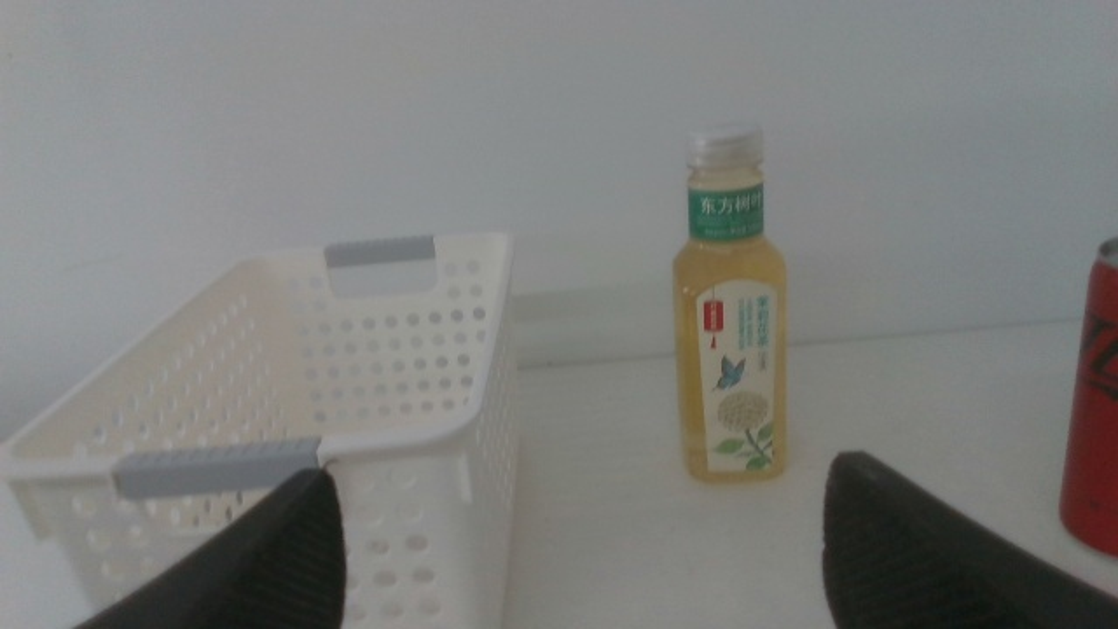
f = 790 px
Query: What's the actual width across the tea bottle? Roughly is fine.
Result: about 6 cm
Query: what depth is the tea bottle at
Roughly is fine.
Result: about 41 cm
